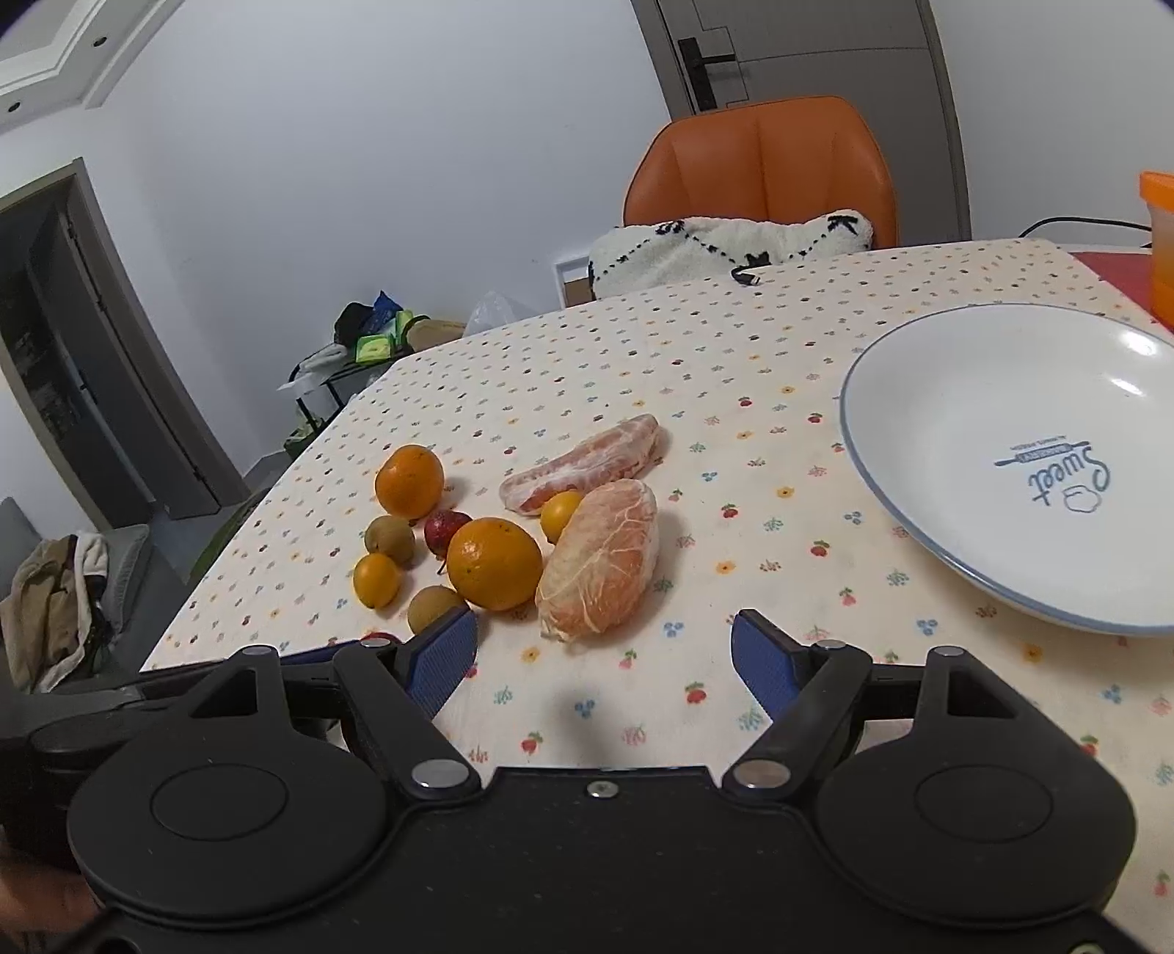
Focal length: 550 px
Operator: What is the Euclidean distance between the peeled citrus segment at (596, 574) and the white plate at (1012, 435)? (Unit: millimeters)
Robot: around 191 mm
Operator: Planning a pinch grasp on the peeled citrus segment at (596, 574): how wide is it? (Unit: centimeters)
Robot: around 3.8 cm
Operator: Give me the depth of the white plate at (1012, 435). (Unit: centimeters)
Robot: around 19.2 cm
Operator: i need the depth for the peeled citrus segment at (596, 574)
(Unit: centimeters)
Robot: around 19.1 cm
